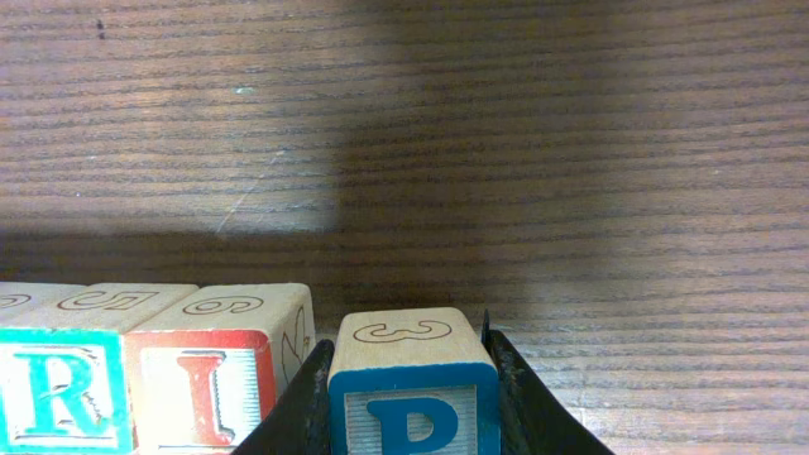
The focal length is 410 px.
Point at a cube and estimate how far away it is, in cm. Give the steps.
Pixel: (413, 372)
Edge pixels: (329, 382), (497, 380)
Apparent span = sqrt((497 - 329)^2 + (382 - 380)^2) = 168 px
Physical span: about 3.0 cm
Depth = focal length * physical span / apparent span = 410 * 3.0 / 168 = 7.3 cm
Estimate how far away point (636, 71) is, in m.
0.10
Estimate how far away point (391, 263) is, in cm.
10.5
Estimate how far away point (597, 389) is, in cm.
10.8
